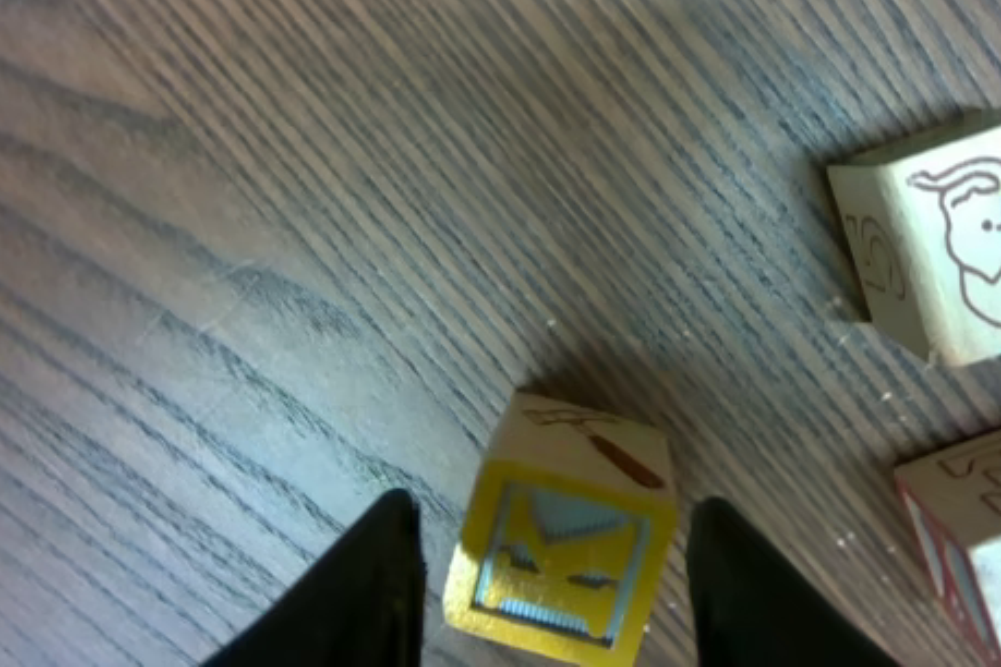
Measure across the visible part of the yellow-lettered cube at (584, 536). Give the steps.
Real size ≈ 2.9 cm
Edge pixels: (469, 503), (663, 560)
Size in pixels = √((663 − 469)² + (560 − 503)²) = 202 px
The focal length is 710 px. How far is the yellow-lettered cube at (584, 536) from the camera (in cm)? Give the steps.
Distance = focal length × real size ÷ size in pixels = 710 × 2.9 ÷ 202 = 10.2 cm
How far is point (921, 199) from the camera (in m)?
0.10
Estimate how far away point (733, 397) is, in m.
0.13
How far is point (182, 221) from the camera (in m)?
0.13
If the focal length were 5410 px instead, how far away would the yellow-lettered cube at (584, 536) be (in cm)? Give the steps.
Distance = focal length × real size ÷ size in pixels = 5410 × 2.9 ÷ 202 = 77.7 cm
